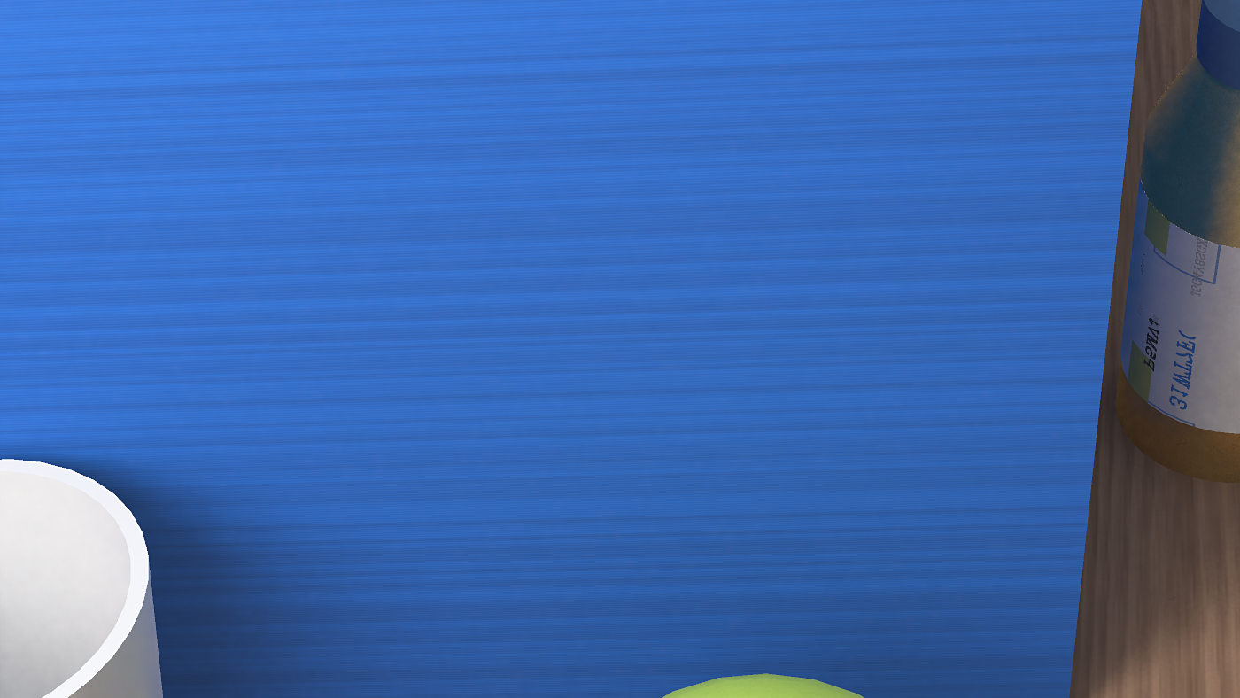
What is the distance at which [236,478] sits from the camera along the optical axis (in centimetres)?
43.0

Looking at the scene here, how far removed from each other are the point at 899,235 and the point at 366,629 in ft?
0.452

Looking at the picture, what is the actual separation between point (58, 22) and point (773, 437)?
14.3 cm

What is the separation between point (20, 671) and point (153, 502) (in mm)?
45

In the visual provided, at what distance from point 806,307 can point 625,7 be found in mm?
67

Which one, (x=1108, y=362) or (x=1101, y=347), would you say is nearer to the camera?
(x=1101, y=347)

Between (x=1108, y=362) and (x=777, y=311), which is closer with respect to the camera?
(x=777, y=311)

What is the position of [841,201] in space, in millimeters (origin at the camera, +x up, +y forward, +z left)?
(24, 384, -36)

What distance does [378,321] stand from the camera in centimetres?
40.3

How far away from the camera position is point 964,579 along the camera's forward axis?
0.443 metres

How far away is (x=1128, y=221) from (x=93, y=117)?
0.294m

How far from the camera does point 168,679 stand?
0.469 m

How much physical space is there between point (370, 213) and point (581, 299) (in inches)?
1.53

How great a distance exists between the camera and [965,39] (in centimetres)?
36.2

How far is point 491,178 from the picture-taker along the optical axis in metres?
0.382

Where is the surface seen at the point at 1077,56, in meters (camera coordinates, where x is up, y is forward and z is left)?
(0.045, 0.364, -0.070)

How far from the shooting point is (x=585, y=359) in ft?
1.339

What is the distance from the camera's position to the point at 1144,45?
63.7 cm

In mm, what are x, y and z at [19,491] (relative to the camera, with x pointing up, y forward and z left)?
(-25, 423, 107)

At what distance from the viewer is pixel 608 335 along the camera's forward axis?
404mm

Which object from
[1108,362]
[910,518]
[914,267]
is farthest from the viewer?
[1108,362]

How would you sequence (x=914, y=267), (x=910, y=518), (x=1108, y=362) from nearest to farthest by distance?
(x=914, y=267) < (x=910, y=518) < (x=1108, y=362)
